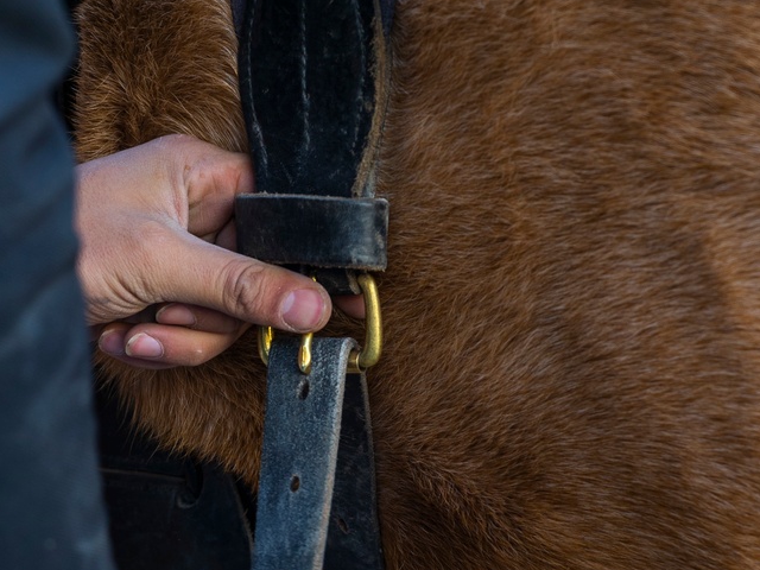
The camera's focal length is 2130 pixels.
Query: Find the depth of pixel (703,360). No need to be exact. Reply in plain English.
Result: The depth is 0.80 m.
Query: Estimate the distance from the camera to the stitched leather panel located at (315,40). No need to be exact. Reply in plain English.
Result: I'd say 0.86 m.
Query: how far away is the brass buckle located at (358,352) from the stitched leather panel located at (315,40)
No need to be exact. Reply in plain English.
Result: About 0.13 m, straight-line.
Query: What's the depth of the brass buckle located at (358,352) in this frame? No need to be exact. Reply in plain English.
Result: Depth: 0.86 m.
